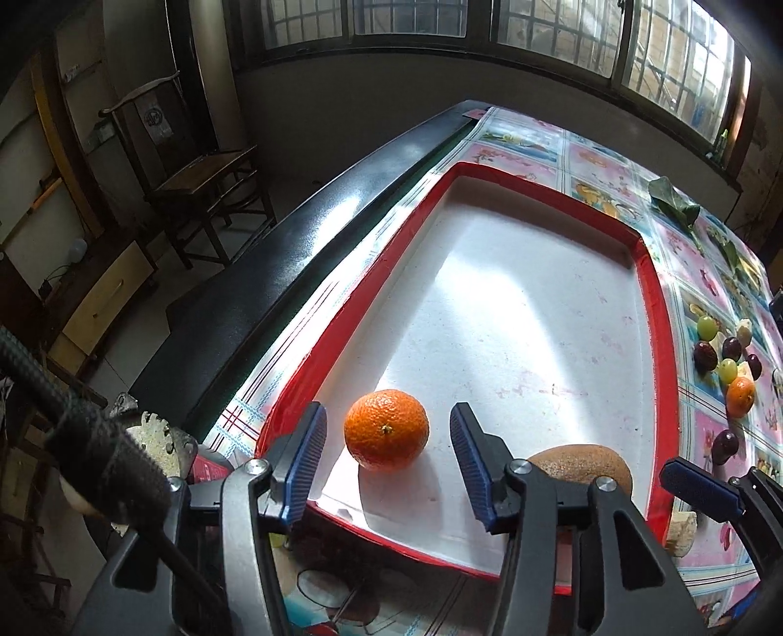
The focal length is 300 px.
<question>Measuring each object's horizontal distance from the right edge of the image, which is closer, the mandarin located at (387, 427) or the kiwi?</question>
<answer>the kiwi</answer>
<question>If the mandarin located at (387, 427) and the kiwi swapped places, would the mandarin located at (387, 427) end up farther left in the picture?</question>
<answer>no</answer>
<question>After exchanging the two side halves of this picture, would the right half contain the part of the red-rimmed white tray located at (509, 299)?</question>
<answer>no</answer>
